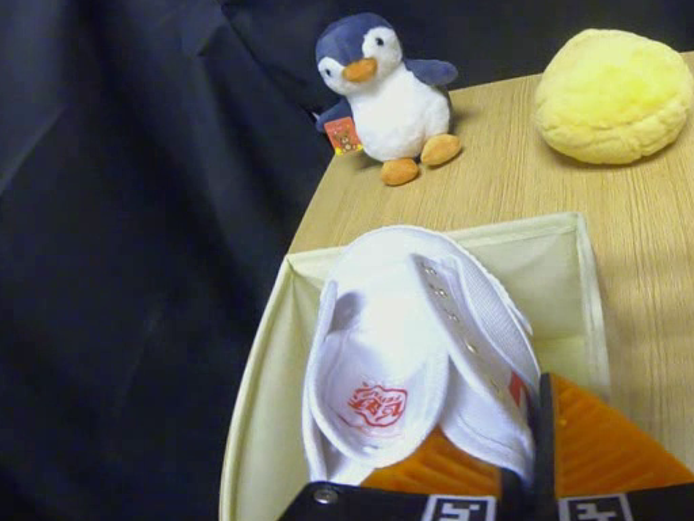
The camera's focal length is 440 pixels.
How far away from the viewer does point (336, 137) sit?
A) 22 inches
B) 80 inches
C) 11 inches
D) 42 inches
A)
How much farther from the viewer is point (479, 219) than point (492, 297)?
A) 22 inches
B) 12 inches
B)
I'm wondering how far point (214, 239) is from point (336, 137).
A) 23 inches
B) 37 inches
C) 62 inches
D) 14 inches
A)
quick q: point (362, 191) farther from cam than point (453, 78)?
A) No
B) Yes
B)
